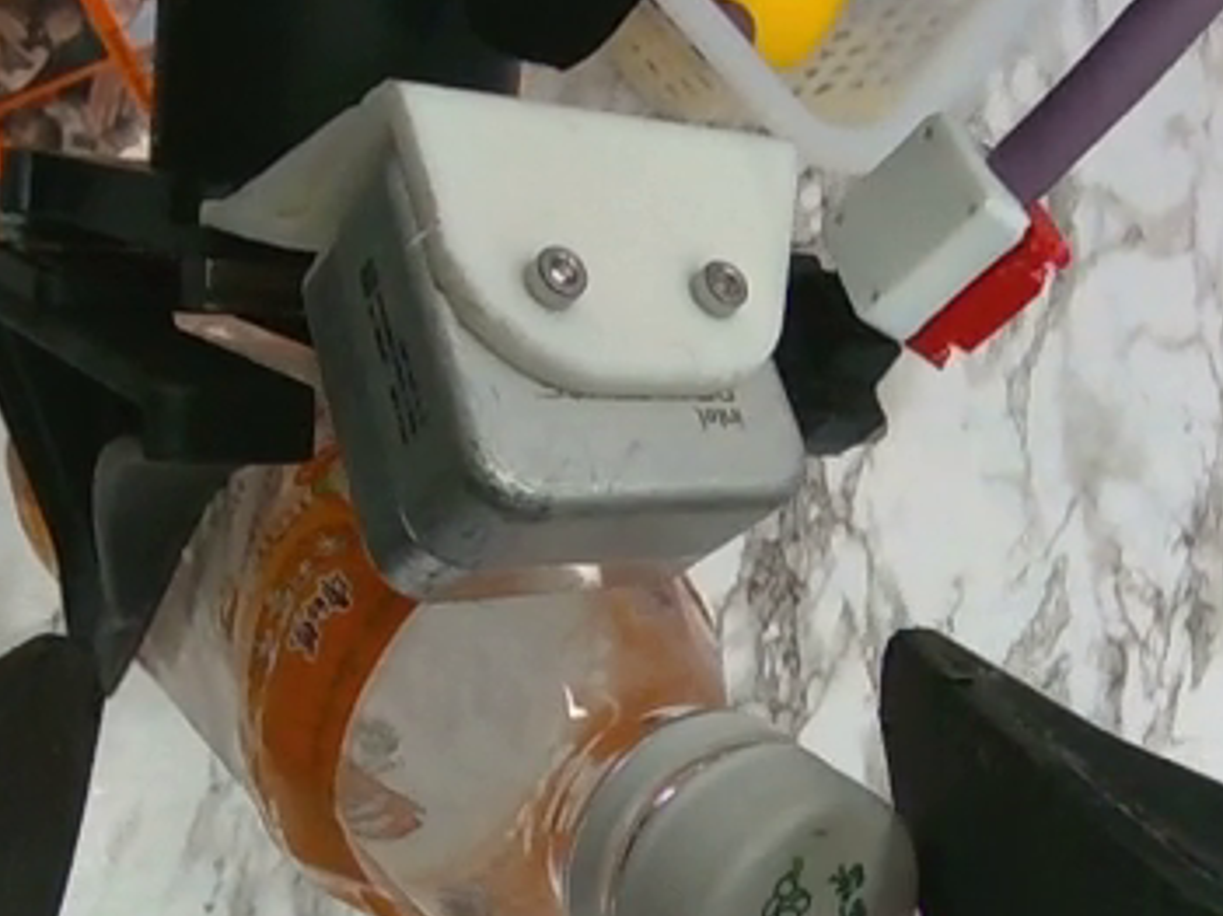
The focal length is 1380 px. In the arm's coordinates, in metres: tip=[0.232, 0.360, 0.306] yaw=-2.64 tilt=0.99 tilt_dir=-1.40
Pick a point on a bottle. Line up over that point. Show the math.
Bottle: pixel (424, 760)
Going straight down, the gripper lands at: (416, 655)
Offset right in the image ≈ 0.001 m
Offset up in the image ≈ -0.012 m
Image right, in the arm's axes = (cos(yaw), sin(yaw)) = (cos(-2.64), sin(-2.64)) = (-0.877, -0.481)
Image up, in the arm's axes = (-sin(yaw), cos(yaw)) = (0.481, -0.877)
Move = offset right · image right + offset up · image up = 0.001 · (-0.877, -0.481) + (-0.012) · (0.481, -0.877) = (-0.007, 0.010) m
Target = tip + move = (0.232, 0.360) + (-0.007, 0.010) = (0.225, 0.370) m
Distance to move = √((-0.007)² + 0.010²) = 0.012 m
Lined up already (within 0.02 m)? 0.012 < 0.02, so yes
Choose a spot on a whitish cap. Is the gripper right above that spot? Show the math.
Whitish cap: pixel (746, 886)
Going straight down, the gripper lands at: (416, 655)
Offset right in the image ≈ 0.011 m
Offset up in the image ≈ -0.017 m
Image right, in the arm's axes = (cos(yaw), sin(yaw)) = (cos(-2.64), sin(-2.64)) = (-0.877, -0.481)
Image up, in the arm's axes = (-sin(yaw), cos(yaw)) = (0.481, -0.877)
Move = offset right · image right + offset up · image up = 0.011 · (-0.877, -0.481) + (-0.017) · (0.481, -0.877) = (-0.018, 0.010) m
Target = tip + move = (0.232, 0.360) + (-0.018, 0.010) = (0.214, 0.370) m
Distance to move = √((-0.018)² + 0.010²) = 0.021 m
Lined up (within 0.02 m)? 0.021 ≥ 0.02, so no
